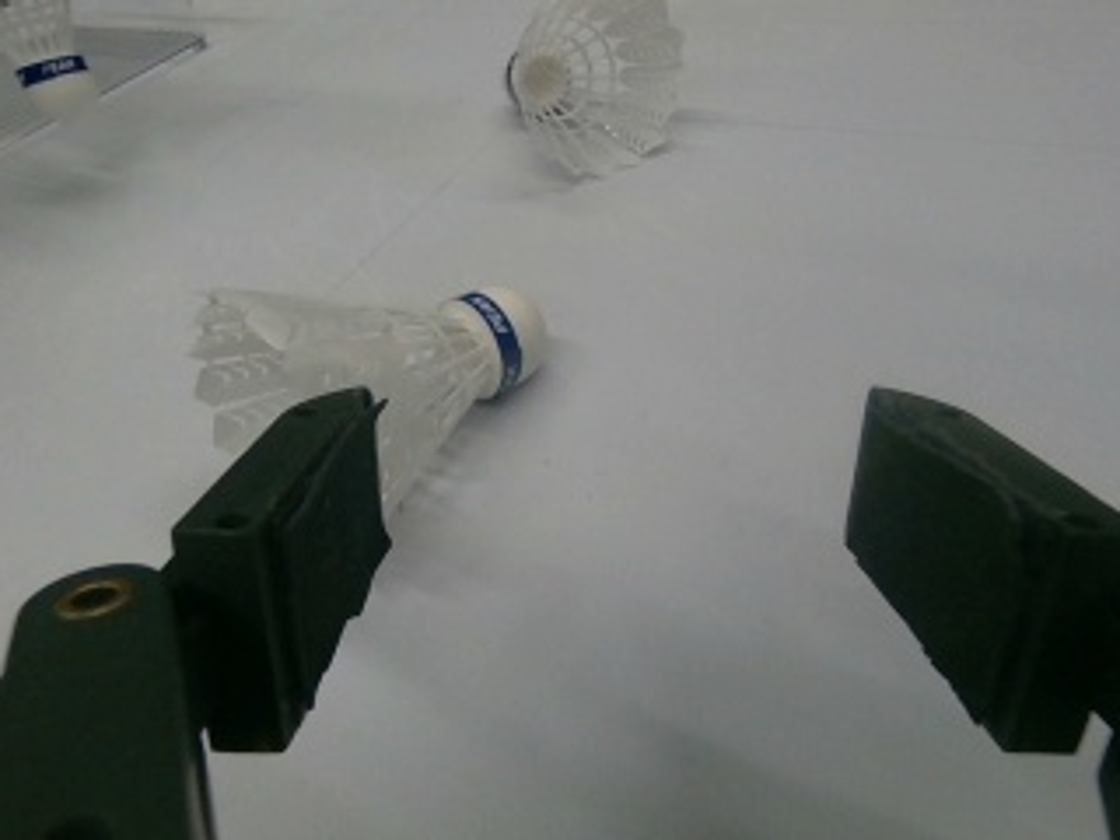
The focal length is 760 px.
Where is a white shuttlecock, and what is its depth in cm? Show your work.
Location: (596, 64)
Endpoints: (509, 87), (677, 87)
Size in pixels = 677 - 509 = 168 px
True size ≈ 6.4 cm
Depth = focal length * true size / size in pixels = 760 * 6.4 / 168 = 29.0 cm
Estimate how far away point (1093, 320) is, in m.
0.187
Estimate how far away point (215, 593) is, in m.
0.067
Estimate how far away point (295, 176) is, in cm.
30.2
